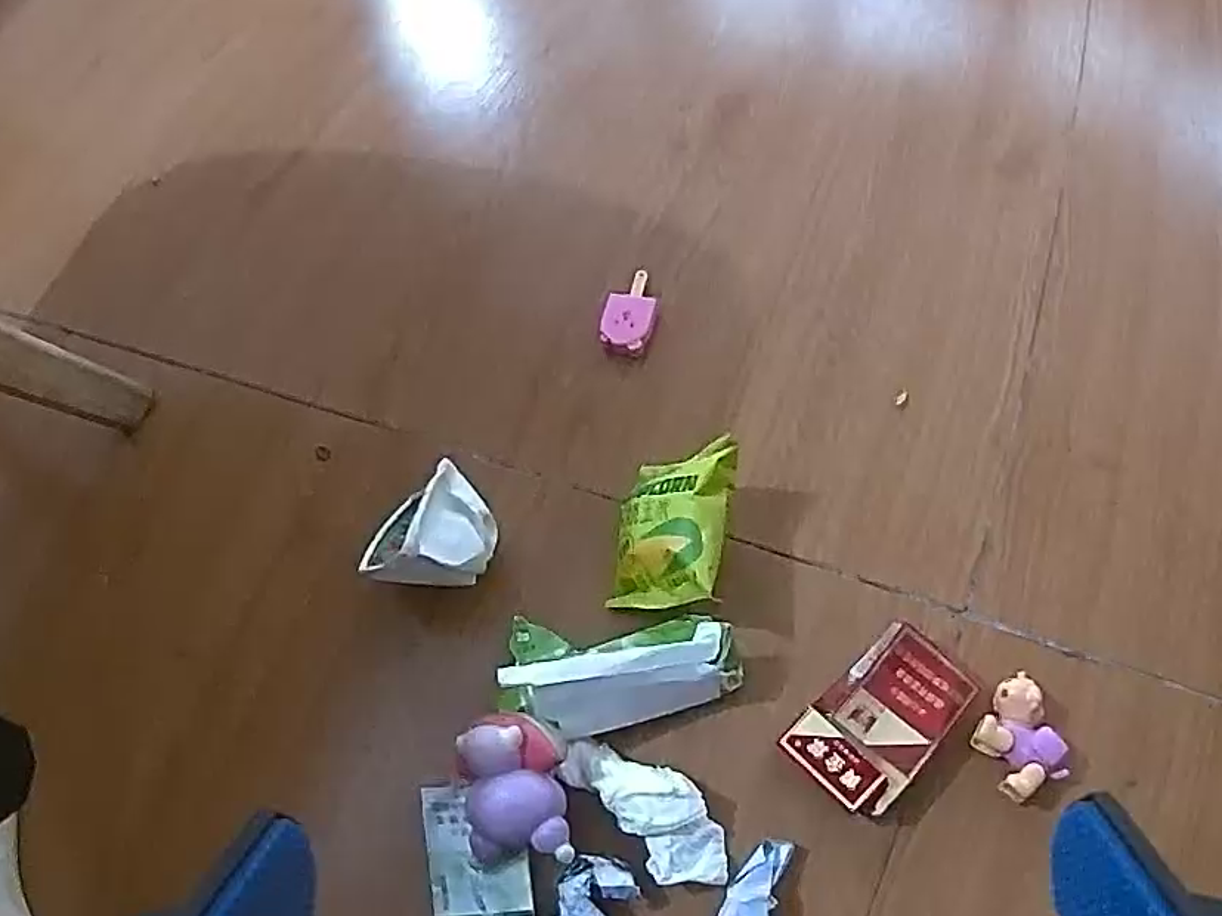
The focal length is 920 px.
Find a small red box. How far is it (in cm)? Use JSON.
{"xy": [884, 718], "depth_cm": 45.4}
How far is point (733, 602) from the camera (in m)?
0.508
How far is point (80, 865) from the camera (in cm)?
48.7
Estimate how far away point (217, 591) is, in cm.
54.3
